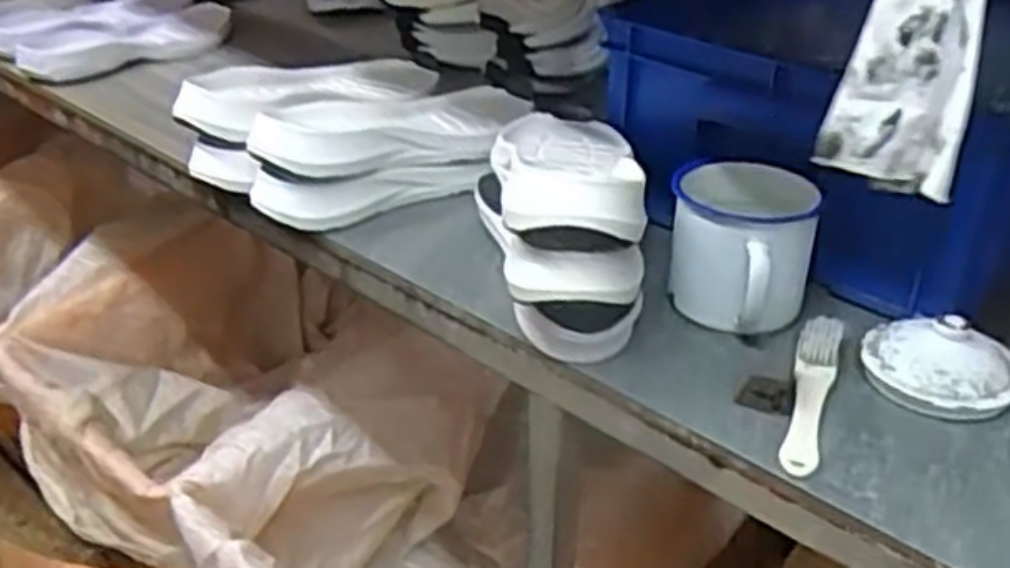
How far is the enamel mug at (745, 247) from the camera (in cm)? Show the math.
Edges: (745, 161), (745, 334)
Real size across the view: about 12.7 cm
Size in pixels = 334 - 161 = 173 px
Focal length: about 1040 px
Distance = focal length * real size / size in pixels = 1040 * 12.7 / 173 = 76.3 cm
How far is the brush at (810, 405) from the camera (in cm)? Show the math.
Edges: (824, 316), (796, 478)
Real size across the view: about 10.7 cm
Size in pixels = sqrt((824 - 796)^2 + (478 - 316)^2) = 164 px
Distance = focal length * real size / size in pixels = 1040 * 10.7 / 164 = 67.9 cm
